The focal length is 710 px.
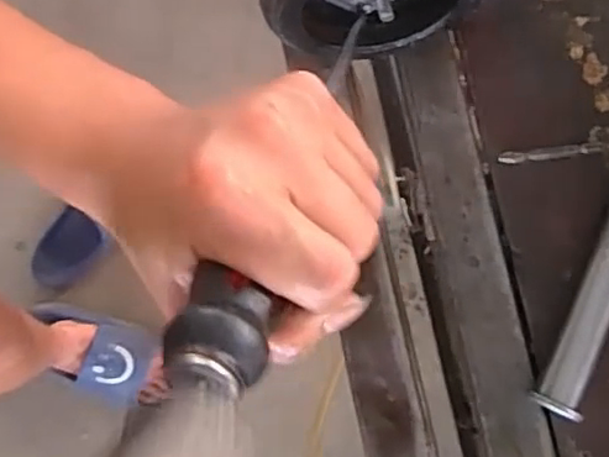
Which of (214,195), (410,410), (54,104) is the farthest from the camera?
(410,410)

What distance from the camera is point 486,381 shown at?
1.293 ft

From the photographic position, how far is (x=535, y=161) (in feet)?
1.294

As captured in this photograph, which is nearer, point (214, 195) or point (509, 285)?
point (214, 195)

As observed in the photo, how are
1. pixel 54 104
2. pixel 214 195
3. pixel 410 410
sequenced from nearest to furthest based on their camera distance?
pixel 214 195 < pixel 54 104 < pixel 410 410

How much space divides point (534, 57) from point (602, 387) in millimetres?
191

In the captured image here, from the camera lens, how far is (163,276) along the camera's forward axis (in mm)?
244

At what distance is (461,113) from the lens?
405mm

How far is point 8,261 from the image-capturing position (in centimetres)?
135.3

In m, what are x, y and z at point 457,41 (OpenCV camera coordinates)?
(0.093, -0.112, 0.410)

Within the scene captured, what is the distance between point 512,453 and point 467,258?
0.347ft

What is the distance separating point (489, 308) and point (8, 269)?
1.135 meters

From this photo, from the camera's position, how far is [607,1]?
39.8cm

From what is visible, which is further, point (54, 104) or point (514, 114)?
point (514, 114)

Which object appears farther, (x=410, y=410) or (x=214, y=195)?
(x=410, y=410)

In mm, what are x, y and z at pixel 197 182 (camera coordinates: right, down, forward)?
(-30, -14, 216)

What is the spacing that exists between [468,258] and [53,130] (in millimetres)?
230

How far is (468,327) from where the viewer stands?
39.7 cm

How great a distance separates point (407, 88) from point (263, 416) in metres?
0.926

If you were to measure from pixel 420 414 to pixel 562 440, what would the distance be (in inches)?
3.07

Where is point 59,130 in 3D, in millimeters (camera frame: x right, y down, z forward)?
(-86, -36, 268)

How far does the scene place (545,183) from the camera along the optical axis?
0.394m

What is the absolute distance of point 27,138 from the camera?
269 millimetres
